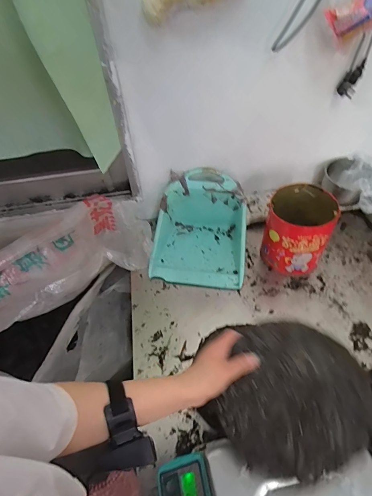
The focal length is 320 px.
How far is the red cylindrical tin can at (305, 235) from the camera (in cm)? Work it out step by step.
Edge pixels: (315, 185), (276, 271)
Actual size ≈ 24.9 cm
Size in the image = √((315 - 276)² + (271 - 185)²) = 94 px
Depth = focal length · actual size / size in the image = 320 · 24.9 / 94 = 84.8 cm
